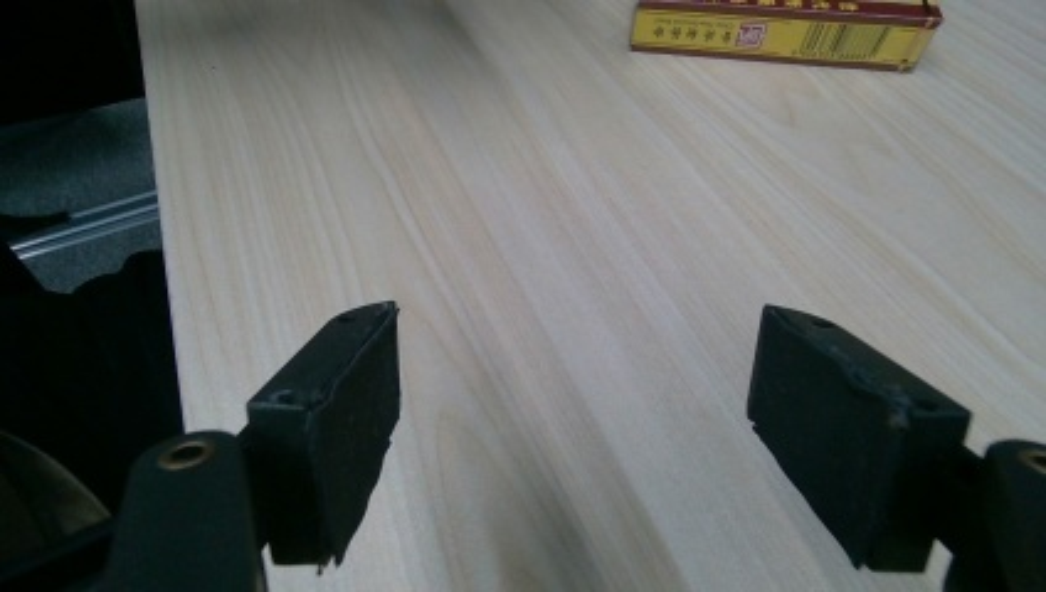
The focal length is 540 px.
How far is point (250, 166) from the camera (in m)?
0.209
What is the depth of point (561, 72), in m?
0.236
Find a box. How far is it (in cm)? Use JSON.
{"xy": [844, 33], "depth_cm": 22.1}
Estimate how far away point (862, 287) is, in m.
0.170
